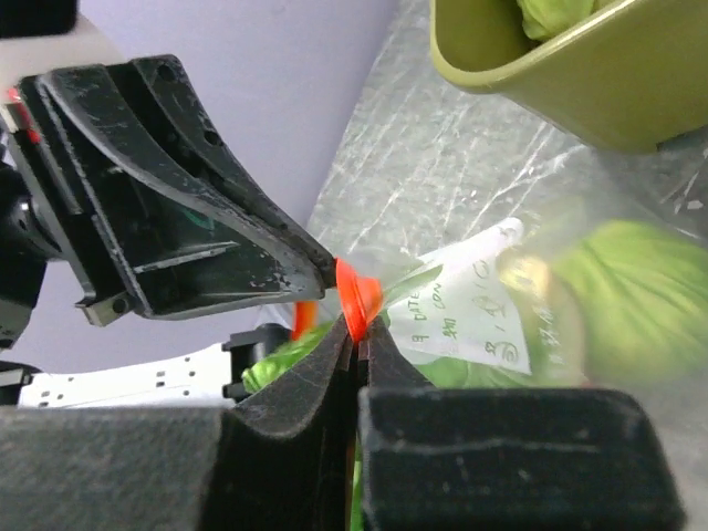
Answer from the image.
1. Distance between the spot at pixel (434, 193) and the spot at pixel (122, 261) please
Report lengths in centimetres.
39.2
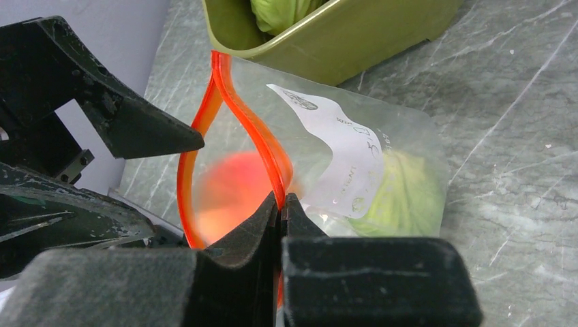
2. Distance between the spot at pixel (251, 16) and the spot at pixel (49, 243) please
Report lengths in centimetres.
35.5
